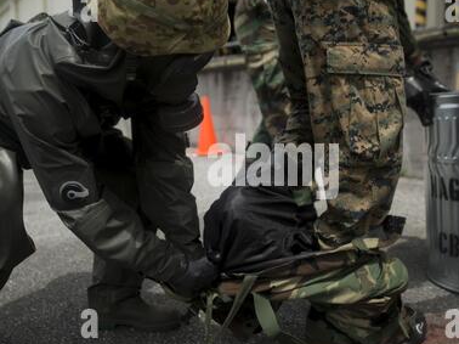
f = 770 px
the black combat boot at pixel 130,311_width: 0.12 m.
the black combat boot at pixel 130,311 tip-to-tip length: 0.33 m.
